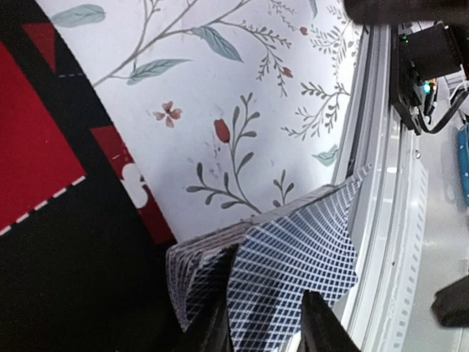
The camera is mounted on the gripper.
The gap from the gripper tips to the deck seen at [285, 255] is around 0.019 metres.
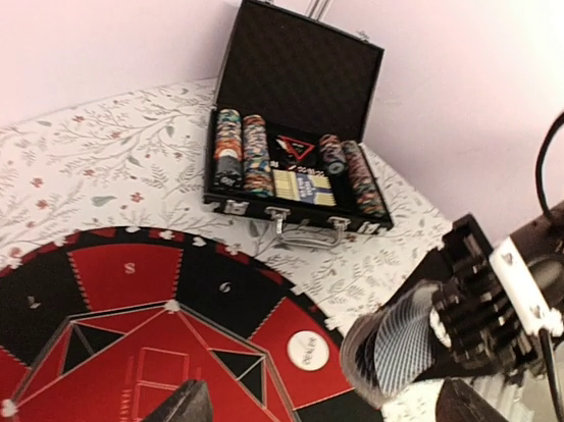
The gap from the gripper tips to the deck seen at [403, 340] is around 0.086 metres.
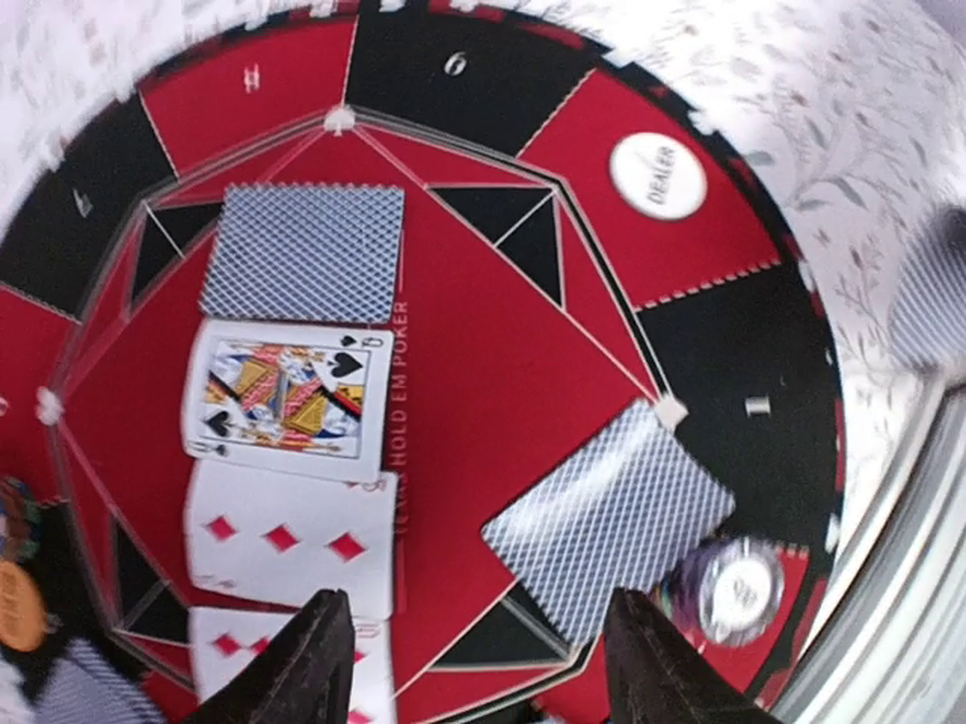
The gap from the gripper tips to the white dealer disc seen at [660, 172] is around 0.209 metres.
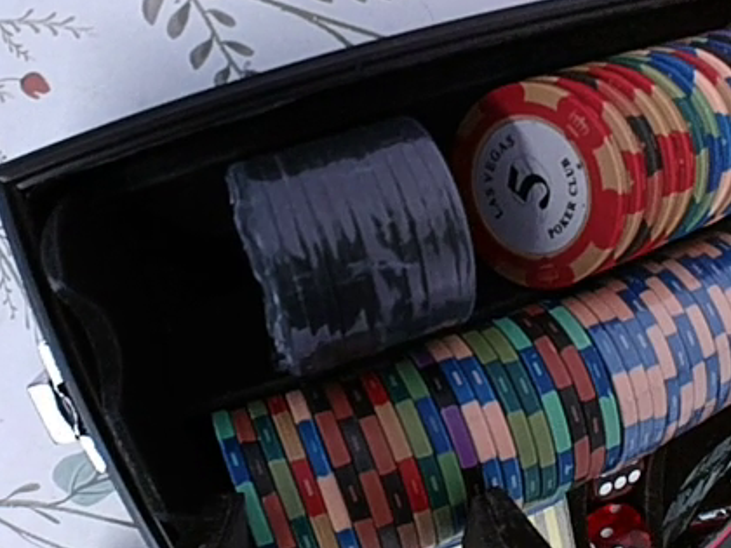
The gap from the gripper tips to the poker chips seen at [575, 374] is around 0.045 metres.
